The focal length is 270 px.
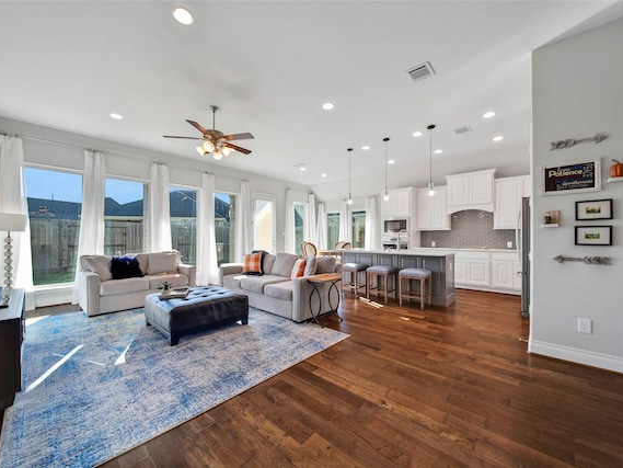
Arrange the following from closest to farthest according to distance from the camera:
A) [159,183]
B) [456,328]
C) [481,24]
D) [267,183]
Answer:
[481,24] → [456,328] → [159,183] → [267,183]

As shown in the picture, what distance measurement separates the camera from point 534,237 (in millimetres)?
2690

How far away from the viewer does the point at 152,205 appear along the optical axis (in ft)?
17.8

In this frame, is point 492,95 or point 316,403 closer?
point 316,403

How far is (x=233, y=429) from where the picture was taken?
167cm

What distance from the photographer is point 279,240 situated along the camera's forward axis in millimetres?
8209

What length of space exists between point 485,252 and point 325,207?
194 inches

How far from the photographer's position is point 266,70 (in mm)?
2872

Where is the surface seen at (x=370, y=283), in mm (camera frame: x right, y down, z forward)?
(1153, 965, 5224)

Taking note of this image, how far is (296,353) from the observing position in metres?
2.70

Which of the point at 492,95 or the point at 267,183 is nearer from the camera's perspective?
the point at 492,95

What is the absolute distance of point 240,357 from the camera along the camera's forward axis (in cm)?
259

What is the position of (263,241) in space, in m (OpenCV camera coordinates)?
(-1.44, 0.23, 7.98)

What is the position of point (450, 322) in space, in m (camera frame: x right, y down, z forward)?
(1.88, 1.20, 3.62)

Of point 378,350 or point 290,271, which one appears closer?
point 378,350

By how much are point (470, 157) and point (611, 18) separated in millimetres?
3963

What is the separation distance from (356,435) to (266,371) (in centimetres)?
100

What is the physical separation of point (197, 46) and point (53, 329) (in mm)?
3731

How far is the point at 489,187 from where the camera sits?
552 centimetres

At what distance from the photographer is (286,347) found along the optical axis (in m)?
2.83

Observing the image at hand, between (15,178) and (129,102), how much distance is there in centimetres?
231

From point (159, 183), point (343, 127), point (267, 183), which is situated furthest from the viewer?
point (267, 183)

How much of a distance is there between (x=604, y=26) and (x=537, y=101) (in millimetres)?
671
